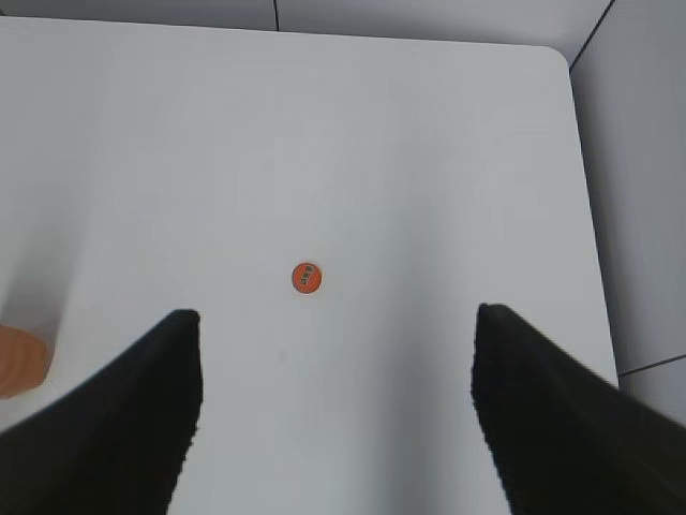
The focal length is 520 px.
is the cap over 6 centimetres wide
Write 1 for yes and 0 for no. 0
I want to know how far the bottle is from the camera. 45.3 centimetres
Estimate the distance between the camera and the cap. 52.8 centimetres
